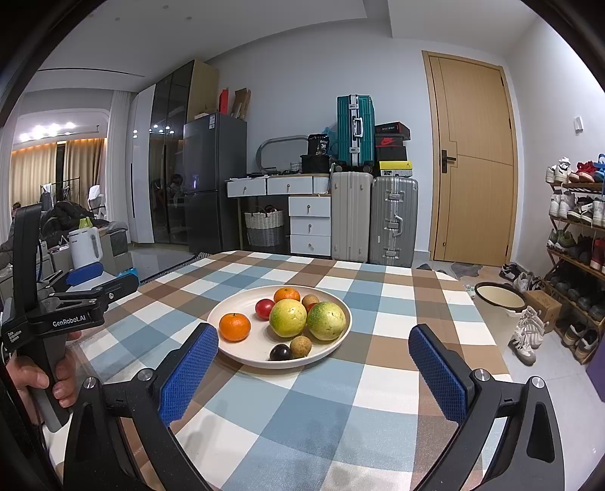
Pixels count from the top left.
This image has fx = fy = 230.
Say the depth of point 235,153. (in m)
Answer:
2.12 meters
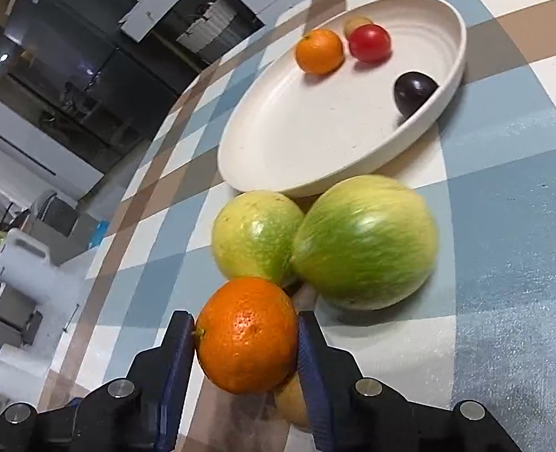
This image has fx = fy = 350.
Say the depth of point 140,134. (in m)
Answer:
2.37 meters
